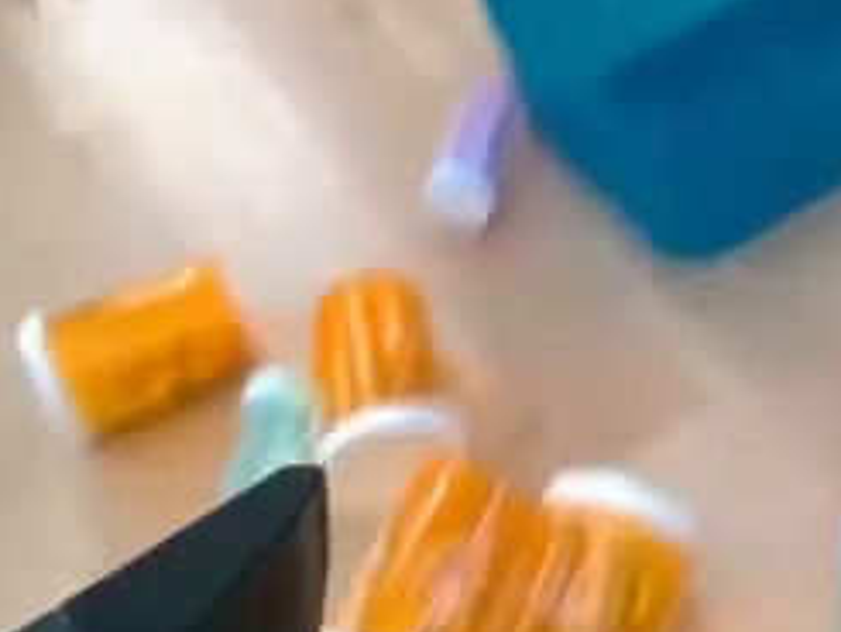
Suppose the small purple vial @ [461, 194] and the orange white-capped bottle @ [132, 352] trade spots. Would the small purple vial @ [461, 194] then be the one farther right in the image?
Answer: no
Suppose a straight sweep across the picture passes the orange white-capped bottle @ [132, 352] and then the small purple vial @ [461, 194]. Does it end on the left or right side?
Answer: right
